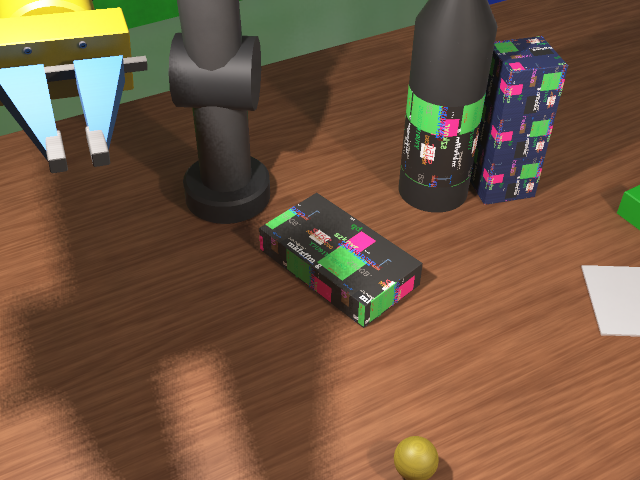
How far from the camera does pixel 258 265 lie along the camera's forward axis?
0.912 m

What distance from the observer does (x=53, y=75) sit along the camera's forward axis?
1.695 ft

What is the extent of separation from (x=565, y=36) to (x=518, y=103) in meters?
0.485

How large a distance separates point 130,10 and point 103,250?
7.878 feet

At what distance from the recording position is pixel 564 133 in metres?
1.108

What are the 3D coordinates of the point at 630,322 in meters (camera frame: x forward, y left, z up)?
(0.851, -0.333, -0.088)

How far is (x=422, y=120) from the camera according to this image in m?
0.902

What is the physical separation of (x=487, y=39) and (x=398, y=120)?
0.999 feet

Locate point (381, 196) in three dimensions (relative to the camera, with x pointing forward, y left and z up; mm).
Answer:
(1004, -78, 55)

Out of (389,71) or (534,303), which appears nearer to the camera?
(534,303)

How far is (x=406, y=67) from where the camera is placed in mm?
1232

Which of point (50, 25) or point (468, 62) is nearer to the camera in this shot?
point (50, 25)

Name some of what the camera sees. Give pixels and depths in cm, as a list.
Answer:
- box (340, 258): 87.1 cm

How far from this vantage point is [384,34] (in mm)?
1307

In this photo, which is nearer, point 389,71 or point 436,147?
point 436,147

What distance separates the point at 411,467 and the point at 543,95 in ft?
1.477

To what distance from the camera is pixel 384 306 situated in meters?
0.854

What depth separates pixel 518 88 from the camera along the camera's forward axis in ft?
2.890
